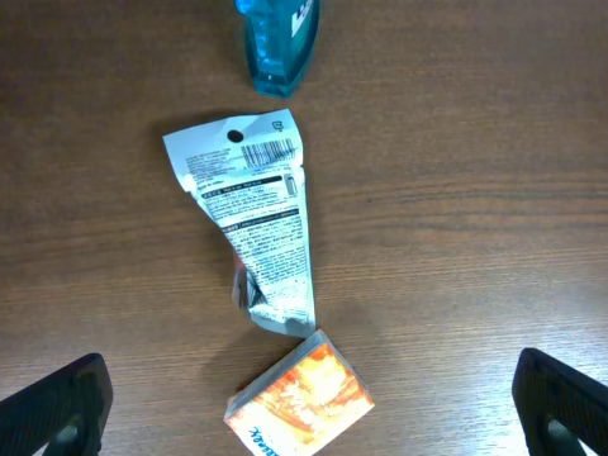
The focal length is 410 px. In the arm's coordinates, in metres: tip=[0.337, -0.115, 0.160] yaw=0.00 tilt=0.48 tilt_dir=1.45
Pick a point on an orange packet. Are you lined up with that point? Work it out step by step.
Orange packet: at (307, 399)
Spot straight below the gripper: (297, 291)
Error right in the picture ≈ 0.005 m
Error up in the picture ≈ -0.061 m
Picture right, in the arm's axes = (cos(yaw), sin(yaw)) = (cos(0.00), sin(0.00)) = (1.000, 0.000)
Picture up, in the arm's axes = (-sin(yaw), cos(yaw)) = (0.000, 1.000)
Move = error right × picture right + error up × picture up = 0.005 × (1.000, 0.000) + (-0.061) × (0.000, 1.000) = (0.005, -0.061) m
New position = tip + move = (0.337, -0.115) + (0.005, -0.061) = (0.342, -0.176) m
Distance to move = √(0.005² + (-0.061)²) = 0.061 m
Lined up (within 0.02 m)? 0.061 ≥ 0.02, so no
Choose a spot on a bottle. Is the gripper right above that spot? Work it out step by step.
Bottle: at (290, 39)
Spot straight below the gripper: (297, 291)
Error right in the picture ≈ -0.006 m
Error up in the picture ≈ 0.124 m
Picture right, in the arm's axes = (cos(yaw), sin(yaw)) = (cos(0.00), sin(0.00)) = (1.000, 0.000)
Picture up, in the arm's axes = (-sin(yaw), cos(yaw)) = (0.000, 1.000)
Move = error right × picture right + error up × picture up = -0.006 × (1.000, 0.000) + 0.124 × (0.000, 1.000) = (-0.006, 0.124) m
New position = tip + move = (0.337, -0.115) + (-0.006, 0.124) = (0.331, 0.009) m
Distance to move = √((-0.006)² + 0.124²) = 0.124 m
Lined up (within 0.02 m)? 0.124 ≥ 0.02, so no
